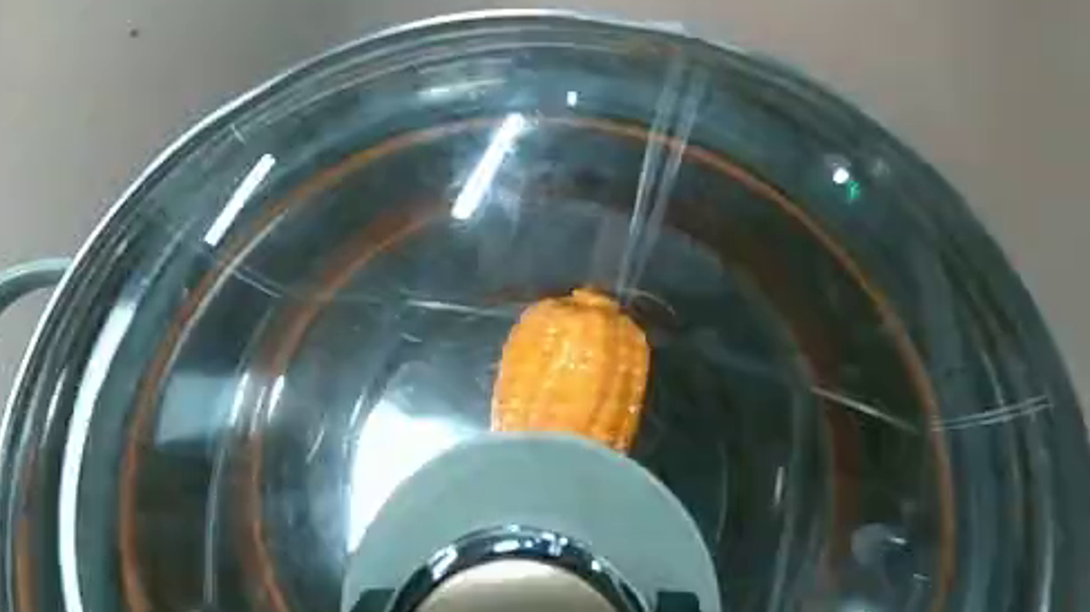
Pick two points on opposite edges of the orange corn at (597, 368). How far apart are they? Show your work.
Physical size ≈ 4.7 cm
Edges: (501, 351), (651, 378)
Size in pixels = √((651 − 501)² + (378 − 351)²) = 152 px
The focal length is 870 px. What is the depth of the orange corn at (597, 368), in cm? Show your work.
Depth = focal length × physical size / size in pixels = 870 × 4.7 / 152 = 26.9 cm
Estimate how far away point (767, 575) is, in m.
0.273
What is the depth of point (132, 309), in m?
0.214
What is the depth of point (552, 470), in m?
0.163
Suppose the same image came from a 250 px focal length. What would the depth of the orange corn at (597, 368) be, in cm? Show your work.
Depth = focal length × physical size / size in pixels = 250 × 4.7 / 152 = 7.7 cm
